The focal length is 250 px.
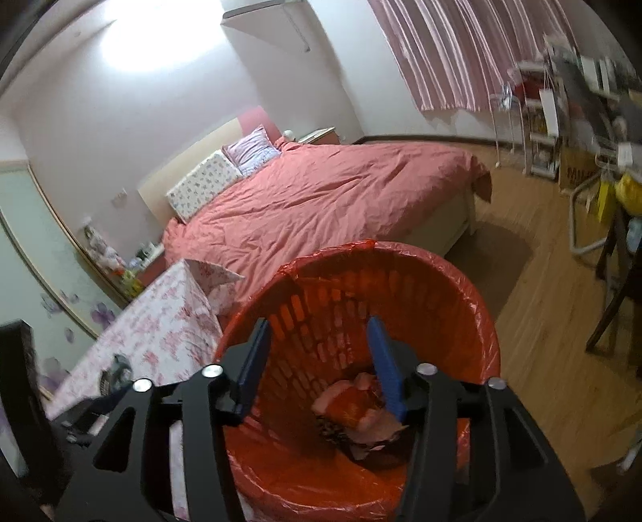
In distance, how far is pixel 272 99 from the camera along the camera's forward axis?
2228 millimetres

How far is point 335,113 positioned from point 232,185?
160.7cm

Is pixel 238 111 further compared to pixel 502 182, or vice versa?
pixel 238 111

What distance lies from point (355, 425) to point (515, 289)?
37.17 inches

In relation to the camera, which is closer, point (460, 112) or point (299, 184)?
point (299, 184)

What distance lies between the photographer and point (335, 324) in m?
0.35

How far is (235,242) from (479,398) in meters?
1.14

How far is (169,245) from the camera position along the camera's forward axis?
5.433ft

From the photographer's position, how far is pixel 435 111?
6.358 feet

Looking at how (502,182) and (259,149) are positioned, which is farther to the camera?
(259,149)

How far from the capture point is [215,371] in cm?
8.0

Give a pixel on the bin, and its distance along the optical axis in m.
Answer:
[401, 251], 0.245 m

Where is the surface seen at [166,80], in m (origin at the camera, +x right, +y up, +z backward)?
(-1.506, 1.767, -1.578)

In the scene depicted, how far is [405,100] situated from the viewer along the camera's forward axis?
83.58 inches

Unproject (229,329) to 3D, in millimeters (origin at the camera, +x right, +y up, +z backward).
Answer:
(-107, -78, -268)

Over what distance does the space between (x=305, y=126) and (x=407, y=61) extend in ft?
4.44

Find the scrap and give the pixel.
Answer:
(116,371)

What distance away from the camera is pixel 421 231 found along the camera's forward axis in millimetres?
863

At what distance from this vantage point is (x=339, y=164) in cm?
128.7
